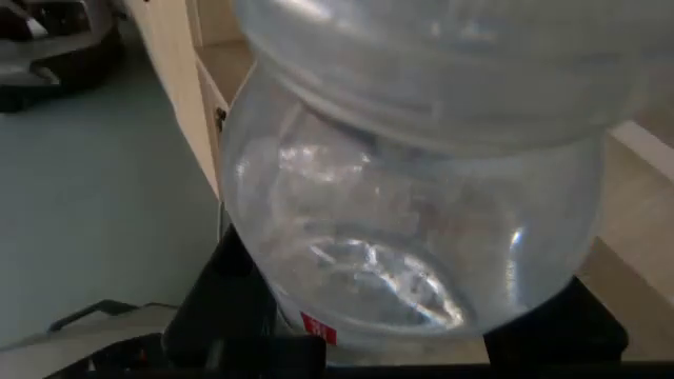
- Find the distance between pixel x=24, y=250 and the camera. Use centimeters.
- 113.6 centimeters
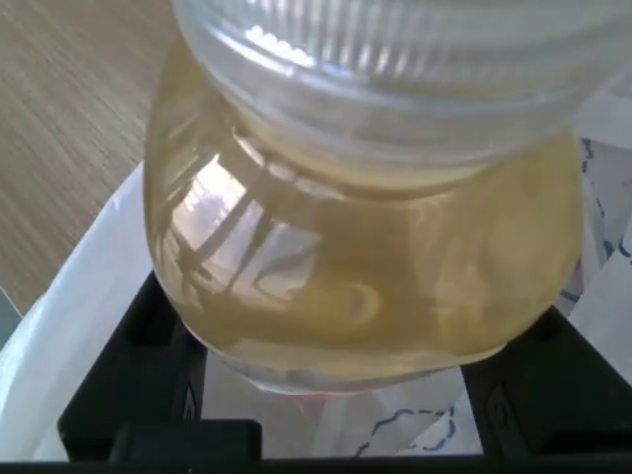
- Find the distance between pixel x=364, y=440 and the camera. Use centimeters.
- 17.8 centimeters
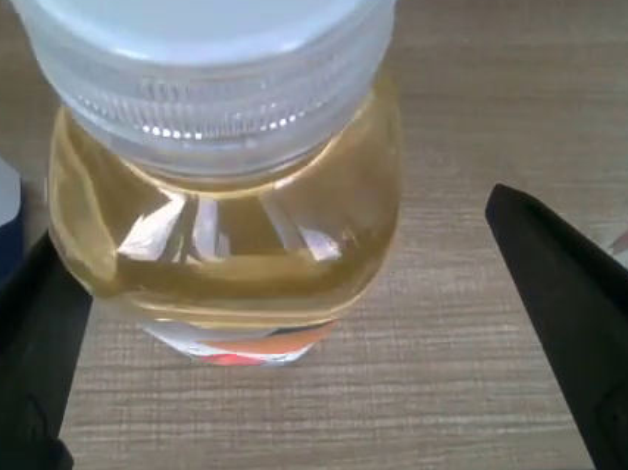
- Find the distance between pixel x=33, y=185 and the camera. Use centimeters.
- 20.6 centimeters
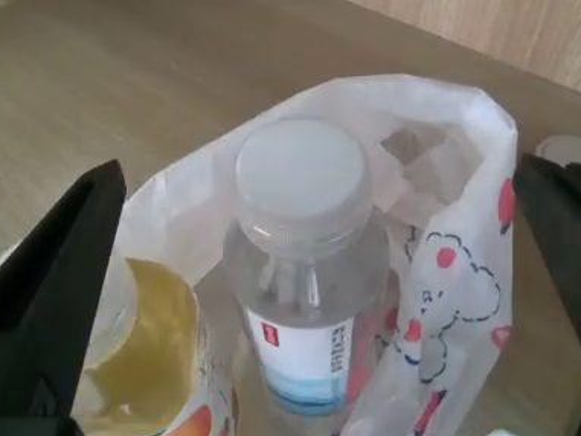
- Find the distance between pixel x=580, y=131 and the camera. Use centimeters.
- 39.5 centimeters
